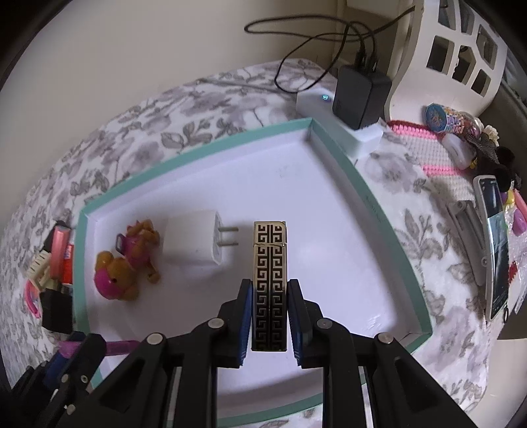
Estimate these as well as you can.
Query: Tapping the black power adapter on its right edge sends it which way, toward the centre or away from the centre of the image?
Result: toward the centre
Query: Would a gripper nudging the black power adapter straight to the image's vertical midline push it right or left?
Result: left
